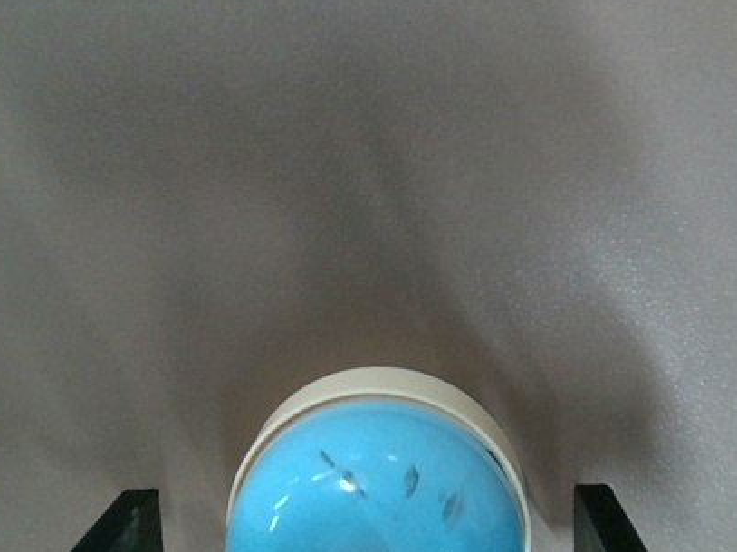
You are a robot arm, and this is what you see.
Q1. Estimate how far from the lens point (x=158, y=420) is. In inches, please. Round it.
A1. 6

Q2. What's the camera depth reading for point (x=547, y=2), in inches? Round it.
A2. 5

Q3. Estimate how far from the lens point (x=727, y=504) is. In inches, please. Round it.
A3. 6

